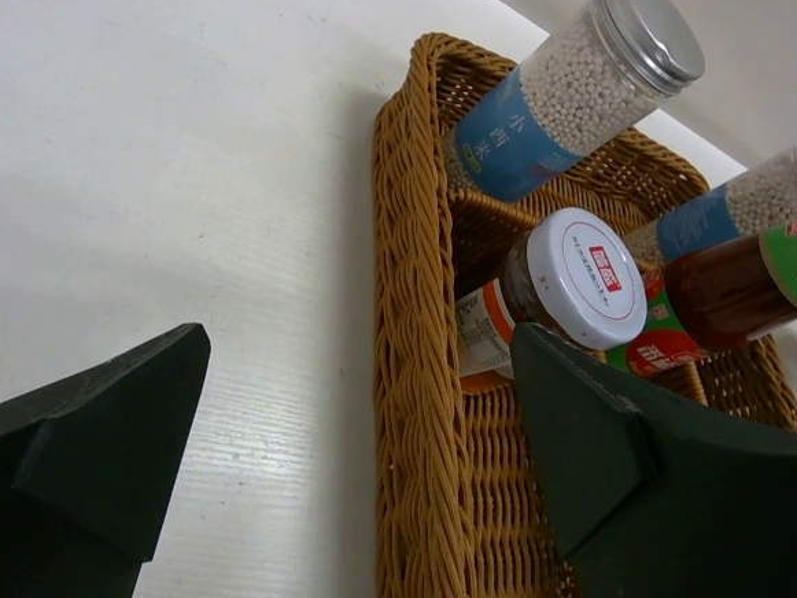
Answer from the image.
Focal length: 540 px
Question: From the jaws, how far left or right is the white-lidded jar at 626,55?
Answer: Right 11.1 cm.

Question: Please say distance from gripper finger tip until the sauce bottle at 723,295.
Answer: Approx. 19.7 cm.

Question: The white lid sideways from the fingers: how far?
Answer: Right 9.0 cm.

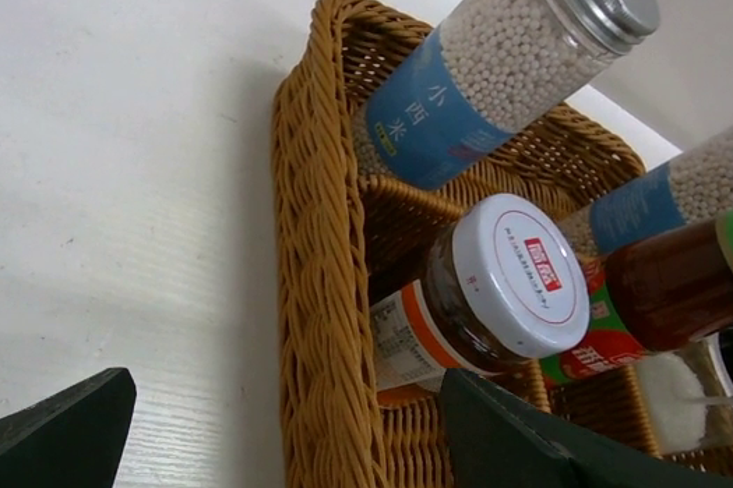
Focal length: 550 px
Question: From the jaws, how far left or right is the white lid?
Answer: Right 8.0 cm.

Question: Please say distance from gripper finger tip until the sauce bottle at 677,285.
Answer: Approx. 17.8 cm.

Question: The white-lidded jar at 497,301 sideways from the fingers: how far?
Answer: Right 6.9 cm.

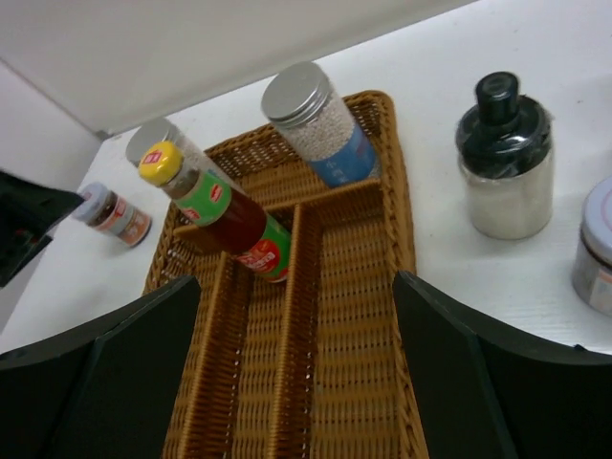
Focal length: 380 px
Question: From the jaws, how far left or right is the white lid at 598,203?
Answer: Right 17.1 cm.

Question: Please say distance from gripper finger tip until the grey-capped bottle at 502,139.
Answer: Approx. 17.8 cm.

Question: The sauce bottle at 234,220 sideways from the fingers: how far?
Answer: Left 5.4 cm.

